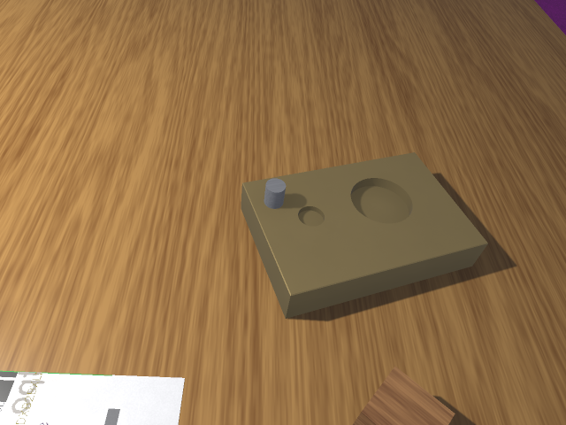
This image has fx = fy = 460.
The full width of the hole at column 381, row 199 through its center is 4.2 cm.
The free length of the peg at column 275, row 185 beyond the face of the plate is 1.5 cm.
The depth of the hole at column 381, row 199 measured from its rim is 0.8 cm.
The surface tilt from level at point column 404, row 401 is 0°.
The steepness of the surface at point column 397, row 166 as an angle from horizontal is 0°.
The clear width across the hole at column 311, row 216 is 1.7 cm.
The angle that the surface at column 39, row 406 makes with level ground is 0°.
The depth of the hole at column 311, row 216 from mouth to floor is 0.4 cm.
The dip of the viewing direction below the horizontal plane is 48°.
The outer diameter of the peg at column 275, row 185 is 1.3 cm.
